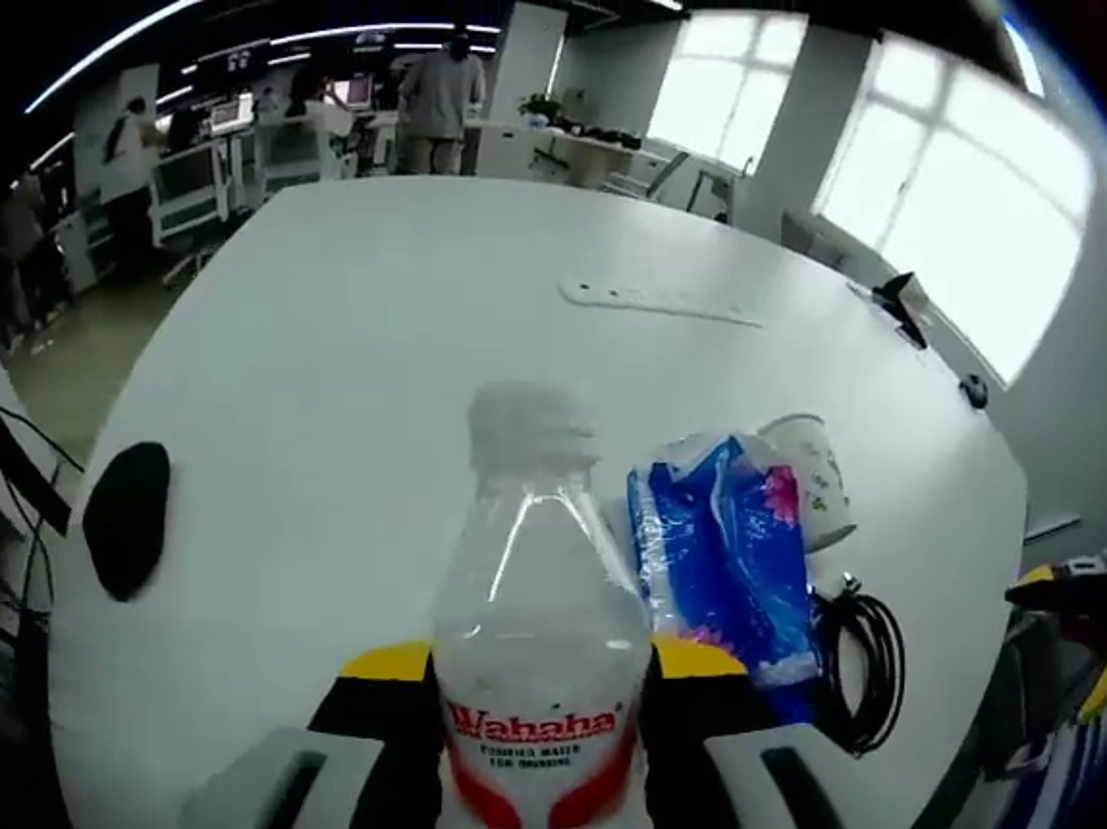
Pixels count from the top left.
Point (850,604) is 19 mm above the table.
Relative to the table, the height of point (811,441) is 65 mm.
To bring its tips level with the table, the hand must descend 66 mm.
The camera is 192 mm above the table.
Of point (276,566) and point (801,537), point (801,537) is higher.
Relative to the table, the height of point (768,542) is 30 mm.
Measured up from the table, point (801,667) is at 51 mm.
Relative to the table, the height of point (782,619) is 52 mm.
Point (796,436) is 62 mm above the table.
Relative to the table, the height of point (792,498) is 42 mm.
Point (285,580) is 0 mm above the table.
